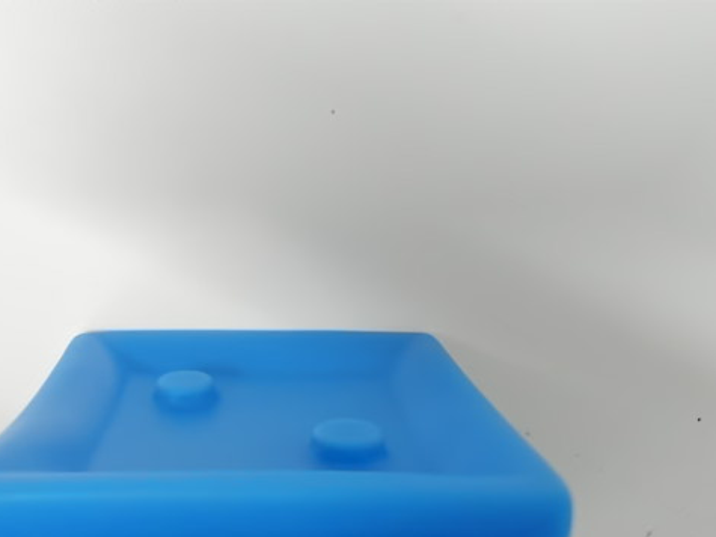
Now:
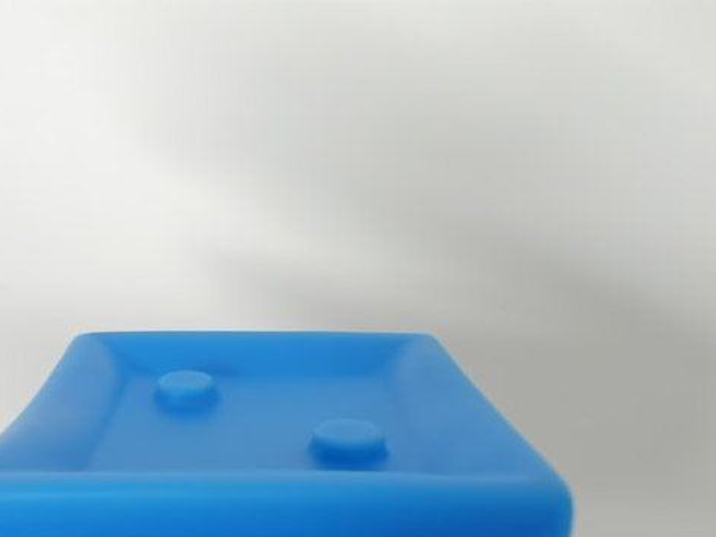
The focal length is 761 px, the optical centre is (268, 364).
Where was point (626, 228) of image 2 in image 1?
out of view
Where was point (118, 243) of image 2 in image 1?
[10, 309]
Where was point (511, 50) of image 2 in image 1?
out of view
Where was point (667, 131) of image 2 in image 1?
out of view
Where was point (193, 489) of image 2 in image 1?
moved
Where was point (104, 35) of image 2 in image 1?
out of view
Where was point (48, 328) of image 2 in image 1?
out of view
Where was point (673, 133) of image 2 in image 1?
out of view
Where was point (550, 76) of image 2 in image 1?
out of view
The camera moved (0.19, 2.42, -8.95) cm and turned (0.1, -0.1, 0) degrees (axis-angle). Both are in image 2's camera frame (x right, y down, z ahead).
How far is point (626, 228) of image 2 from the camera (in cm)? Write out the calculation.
In image 1: out of view, so can't triangulate
Depth ≈ 20.1 cm
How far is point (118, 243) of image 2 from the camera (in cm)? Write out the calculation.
In image 1: (10, 309)
Lens distortion: small
Corrected for the turn = (10, 309) rotated by (-0.1, 0.1, 0) degrees = (12, 310)
Disparity in x = 12 - 118 = -106 px
Pixels from centre = 12 - 268 = -256 px
Depth = (focal length × move right - pixels from centre × move ahead) / disparity = (761 × 0.19 - (-256) × (-8.95)) / (-106) = (144.59 - 2291.2) / (-106) = -2146.61 / (-106) = 20.3 cm
